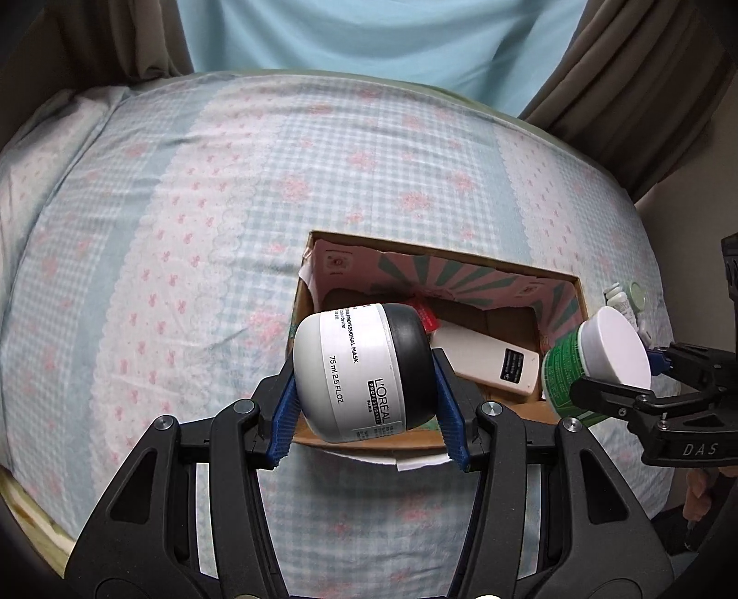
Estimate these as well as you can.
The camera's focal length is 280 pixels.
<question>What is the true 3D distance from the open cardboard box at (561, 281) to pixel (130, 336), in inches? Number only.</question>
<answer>21.8</answer>
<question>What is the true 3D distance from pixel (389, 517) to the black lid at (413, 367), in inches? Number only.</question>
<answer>10.1</answer>
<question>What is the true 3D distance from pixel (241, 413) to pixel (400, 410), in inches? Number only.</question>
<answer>2.1</answer>
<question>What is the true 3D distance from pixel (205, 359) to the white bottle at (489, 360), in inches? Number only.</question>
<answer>13.0</answer>
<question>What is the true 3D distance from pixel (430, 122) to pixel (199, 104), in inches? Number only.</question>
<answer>20.0</answer>
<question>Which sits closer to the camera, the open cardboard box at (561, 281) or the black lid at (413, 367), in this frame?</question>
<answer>black lid</answer>
